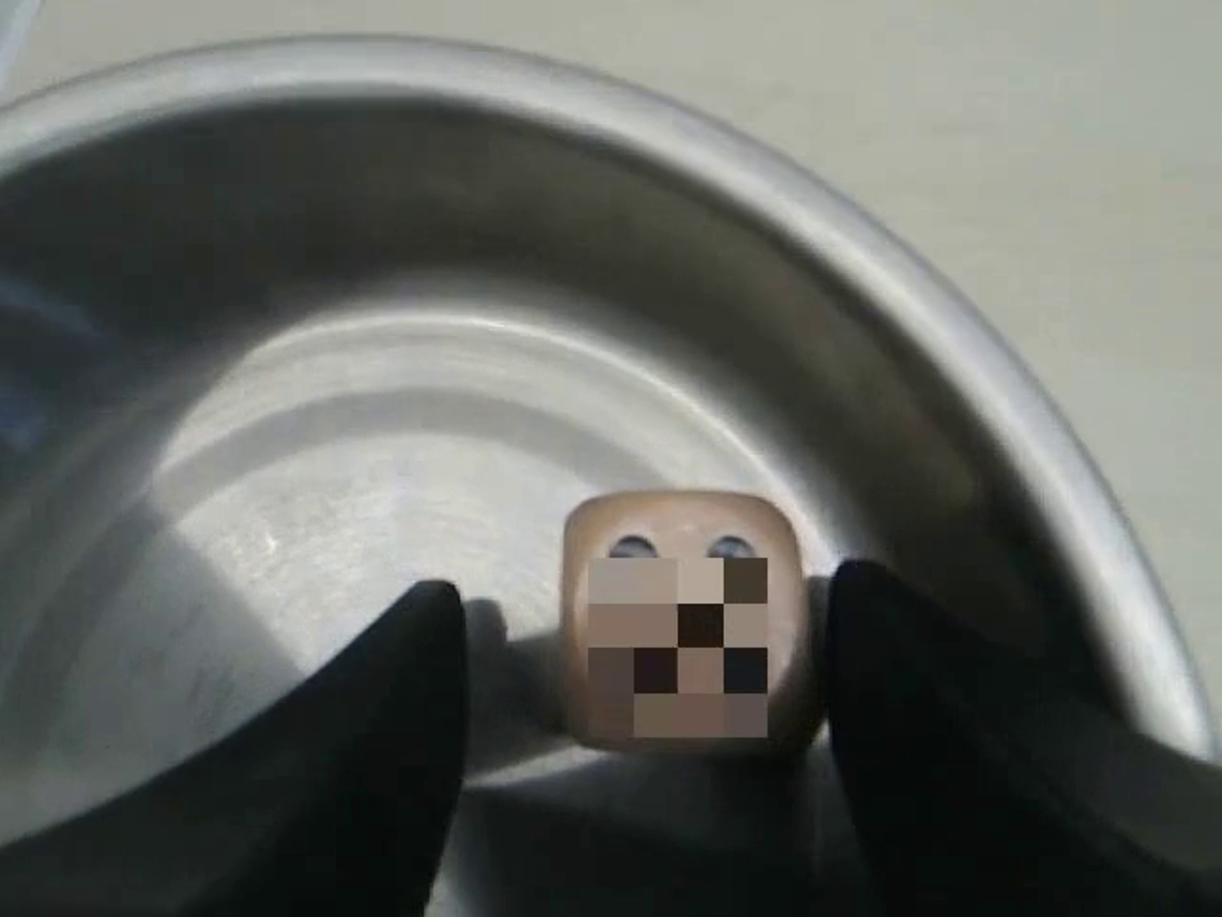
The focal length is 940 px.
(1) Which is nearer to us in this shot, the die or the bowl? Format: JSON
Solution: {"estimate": "die"}
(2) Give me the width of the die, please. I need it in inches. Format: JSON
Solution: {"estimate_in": 1.1}
